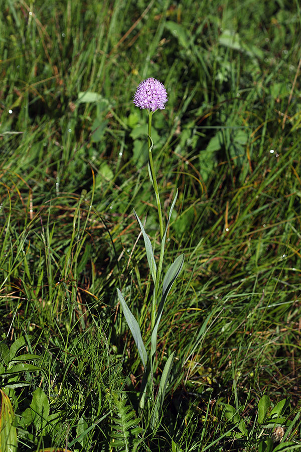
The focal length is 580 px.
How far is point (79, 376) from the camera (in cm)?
70.3
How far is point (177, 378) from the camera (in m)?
0.77
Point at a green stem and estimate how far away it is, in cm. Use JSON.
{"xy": [159, 217], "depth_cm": 65.5}
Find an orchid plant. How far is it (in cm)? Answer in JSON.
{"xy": [154, 102], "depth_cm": 62.8}
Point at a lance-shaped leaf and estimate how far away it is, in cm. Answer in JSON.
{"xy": [165, 292], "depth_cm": 67.5}
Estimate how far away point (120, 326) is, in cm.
77.8
